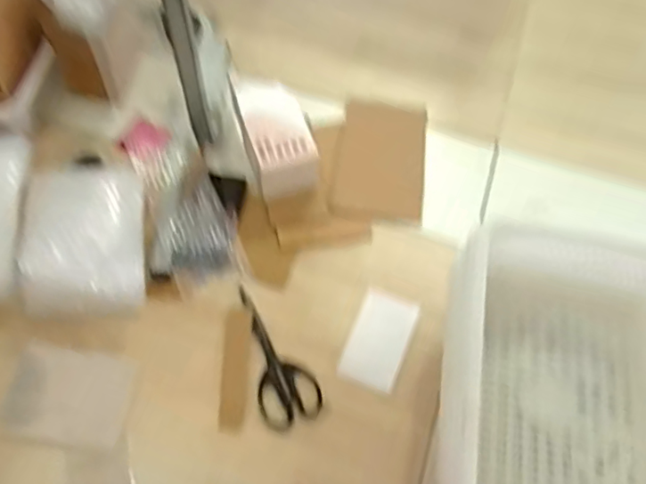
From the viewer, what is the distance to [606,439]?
2.098 ft

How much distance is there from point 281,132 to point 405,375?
37.8 cm

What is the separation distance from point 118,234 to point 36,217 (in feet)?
0.361

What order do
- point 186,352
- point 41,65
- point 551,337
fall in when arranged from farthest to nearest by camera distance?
point 41,65 → point 186,352 → point 551,337

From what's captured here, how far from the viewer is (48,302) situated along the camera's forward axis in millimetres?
728

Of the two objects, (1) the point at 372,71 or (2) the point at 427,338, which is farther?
(1) the point at 372,71

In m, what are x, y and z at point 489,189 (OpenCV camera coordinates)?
(0.261, -0.082, 0.907)

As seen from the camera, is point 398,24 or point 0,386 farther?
point 398,24

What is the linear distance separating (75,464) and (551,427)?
566 mm

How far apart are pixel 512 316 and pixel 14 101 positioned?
0.777 meters

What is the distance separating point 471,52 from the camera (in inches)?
41.30

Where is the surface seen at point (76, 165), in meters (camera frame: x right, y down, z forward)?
(-0.377, -0.118, 0.852)

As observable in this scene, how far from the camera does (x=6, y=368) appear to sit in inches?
28.54

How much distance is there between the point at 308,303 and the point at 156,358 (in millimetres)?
218

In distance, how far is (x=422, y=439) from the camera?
0.711 metres

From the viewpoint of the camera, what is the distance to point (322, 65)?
1012mm

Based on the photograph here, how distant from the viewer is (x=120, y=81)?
931mm

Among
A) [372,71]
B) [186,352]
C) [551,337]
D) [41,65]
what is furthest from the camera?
[372,71]

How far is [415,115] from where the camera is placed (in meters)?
0.970

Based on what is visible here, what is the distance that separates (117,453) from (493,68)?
86.6 cm

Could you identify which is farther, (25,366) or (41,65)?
(41,65)

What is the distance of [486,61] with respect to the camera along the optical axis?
103.4cm

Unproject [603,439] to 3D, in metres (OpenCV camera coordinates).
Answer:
(0.308, 0.217, 0.640)
